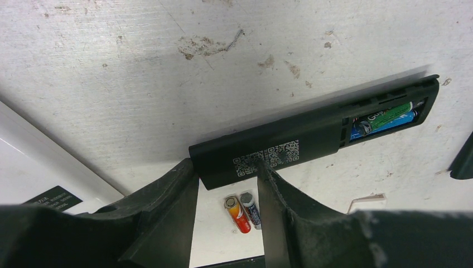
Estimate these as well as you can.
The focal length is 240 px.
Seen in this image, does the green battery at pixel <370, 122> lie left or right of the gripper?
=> right
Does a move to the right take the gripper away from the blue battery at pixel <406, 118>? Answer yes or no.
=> No
